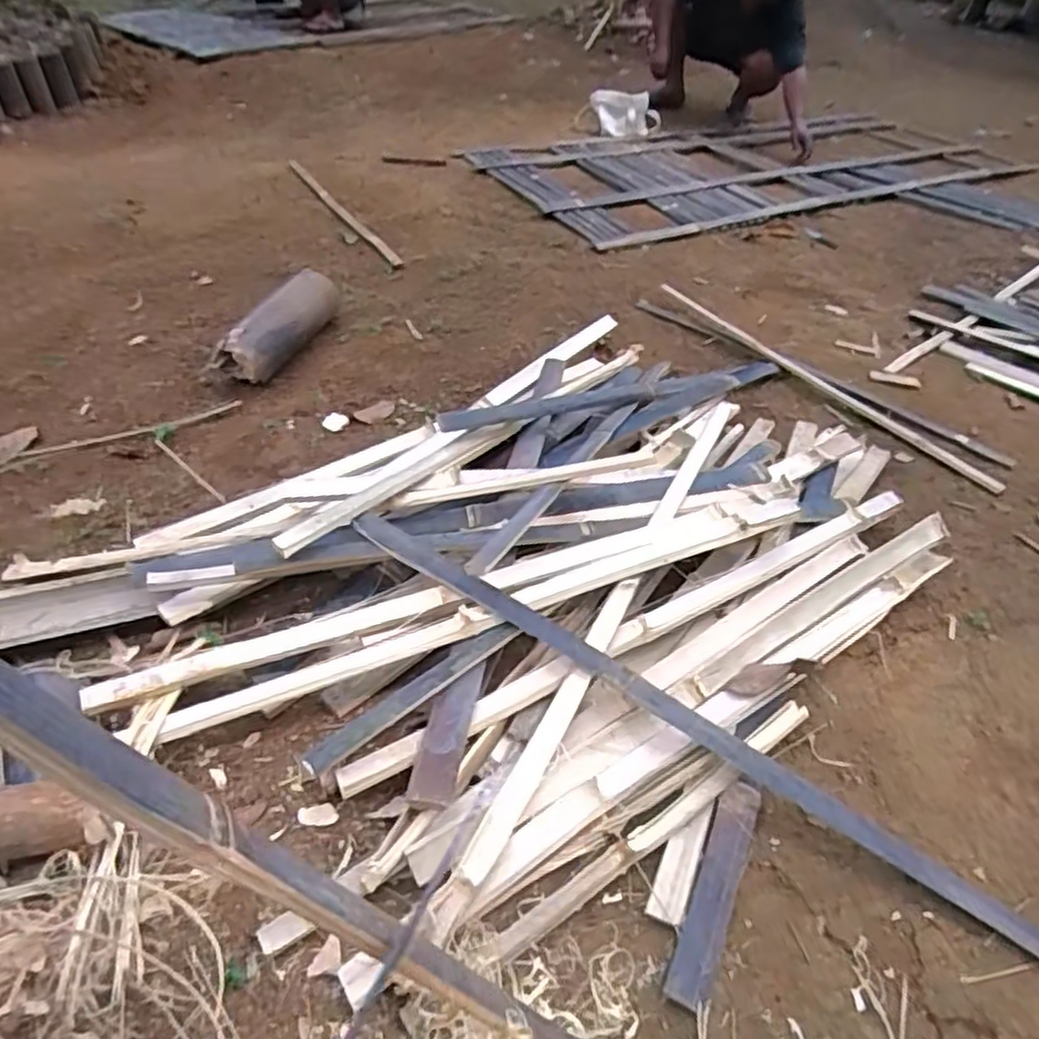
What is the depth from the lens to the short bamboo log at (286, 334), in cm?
138.3
